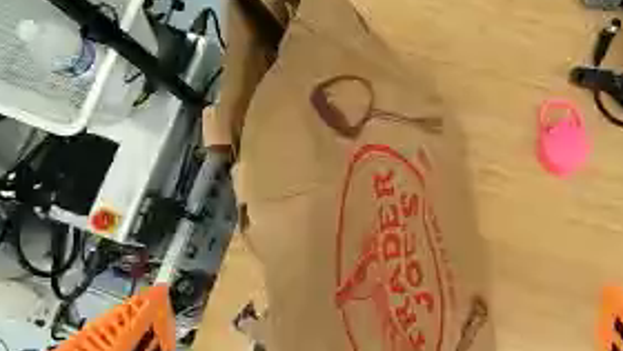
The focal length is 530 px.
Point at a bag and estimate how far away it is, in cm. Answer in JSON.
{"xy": [366, 298], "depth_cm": 35.1}
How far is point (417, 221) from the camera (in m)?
0.445
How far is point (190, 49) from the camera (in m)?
0.862
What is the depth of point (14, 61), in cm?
77.3
